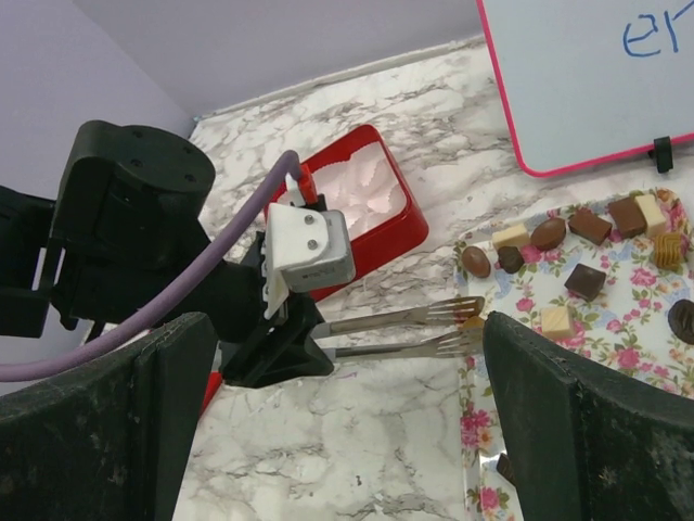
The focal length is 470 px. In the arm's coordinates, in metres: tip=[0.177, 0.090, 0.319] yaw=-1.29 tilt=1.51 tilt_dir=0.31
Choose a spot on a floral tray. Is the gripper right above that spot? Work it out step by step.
Floral tray: pixel (622, 337)
Going straight down, the gripper lands at: (539, 490)
Offset right in the image ≈ 0.094 m
Offset up in the image ≈ 0.110 m
Image right, in the arm's axes = (cos(yaw), sin(yaw)) = (cos(-1.29), sin(-1.29)) = (0.277, -0.961)
Image up, in the arm's axes = (-sin(yaw), cos(yaw)) = (0.961, 0.277)
Move = offset right × image right + offset up × image up = 0.094 × (0.277, -0.961) + 0.110 × (0.961, 0.277) = (0.132, -0.060) m
New position = tip + move = (0.177, 0.090) + (0.132, -0.060) = (0.309, 0.030) m
Length of the move = √(0.132² + (-0.060)²) = 0.145 m
Lined up (within 0.02 m)? 0.145 ≥ 0.02, so no
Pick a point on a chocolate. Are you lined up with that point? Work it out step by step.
Chocolate: pixel (550, 232)
Going straight down, the gripper lands at: (539, 490)
Offset right in the image ≈ 0.063 m
Offset up in the image ≈ 0.221 m
Image right, in the arm's axes = (cos(yaw), sin(yaw)) = (cos(-1.29), sin(-1.29)) = (0.277, -0.961)
Image up, in the arm's axes = (-sin(yaw), cos(yaw)) = (0.961, 0.277)
Move = offset right × image right + offset up × image up = 0.063 × (0.277, -0.961) + 0.221 × (0.961, 0.277) = (0.230, 0.001) m
New position = tip + move = (0.177, 0.090) + (0.230, 0.001) = (0.407, 0.091) m
Length of the move = √(0.230² + 0.001²) = 0.230 m
Lined up (within 0.02 m)? 0.230 ≥ 0.02, so no
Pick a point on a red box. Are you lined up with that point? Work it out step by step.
Red box: pixel (399, 233)
Going straight down, the gripper lands at: (539, 490)
Offset right in the image ≈ -0.088 m
Offset up in the image ≈ 0.268 m
Image right, in the arm's axes = (cos(yaw), sin(yaw)) = (cos(-1.29), sin(-1.29)) = (0.277, -0.961)
Image up, in the arm's axes = (-sin(yaw), cos(yaw)) = (0.961, 0.277)
Move = offset right × image right + offset up × image up = -0.088 × (0.277, -0.961) + 0.268 × (0.961, 0.277) = (0.233, 0.159) m
New position = tip + move = (0.177, 0.090) + (0.233, 0.159) = (0.410, 0.249) m
Length of the move = √(0.233² + 0.159²) = 0.282 m
Lined up (within 0.02 m)? 0.282 ≥ 0.02, so no
